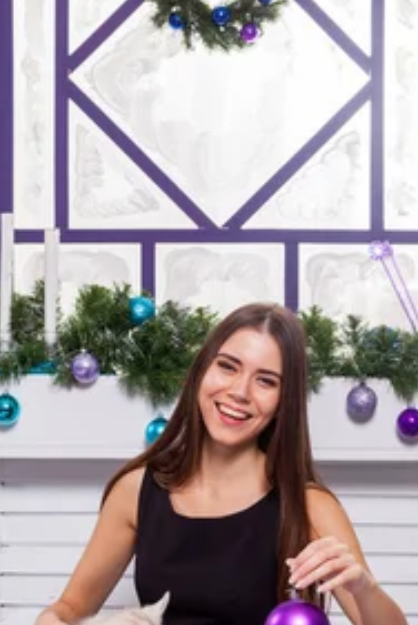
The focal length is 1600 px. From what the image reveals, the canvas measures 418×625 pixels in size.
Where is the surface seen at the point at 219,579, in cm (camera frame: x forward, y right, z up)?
(335, 2, -56)

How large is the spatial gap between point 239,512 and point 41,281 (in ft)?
3.95

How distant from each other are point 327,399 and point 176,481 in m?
0.82

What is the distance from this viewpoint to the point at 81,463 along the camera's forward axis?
436 centimetres

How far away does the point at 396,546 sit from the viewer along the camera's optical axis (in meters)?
4.33

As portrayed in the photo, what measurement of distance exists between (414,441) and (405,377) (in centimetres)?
18

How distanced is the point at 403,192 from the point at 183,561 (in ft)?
4.80

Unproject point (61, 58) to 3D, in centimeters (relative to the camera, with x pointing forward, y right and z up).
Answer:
(442, -41, 70)

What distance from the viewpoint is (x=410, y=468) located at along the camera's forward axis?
435 cm

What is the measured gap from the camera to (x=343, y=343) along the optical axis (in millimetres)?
4274

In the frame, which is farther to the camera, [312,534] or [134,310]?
[134,310]

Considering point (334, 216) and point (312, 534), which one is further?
point (334, 216)

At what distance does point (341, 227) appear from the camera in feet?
14.5

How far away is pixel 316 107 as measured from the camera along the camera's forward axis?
4.42 m

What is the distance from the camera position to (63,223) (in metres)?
4.43

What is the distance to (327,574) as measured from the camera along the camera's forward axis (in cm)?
300

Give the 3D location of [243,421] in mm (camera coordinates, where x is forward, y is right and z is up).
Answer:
(3351, 72, -229)

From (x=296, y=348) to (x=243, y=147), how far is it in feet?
3.84

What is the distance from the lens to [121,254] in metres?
4.42

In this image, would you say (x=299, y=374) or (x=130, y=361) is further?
(x=130, y=361)

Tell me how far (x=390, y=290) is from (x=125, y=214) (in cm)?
76
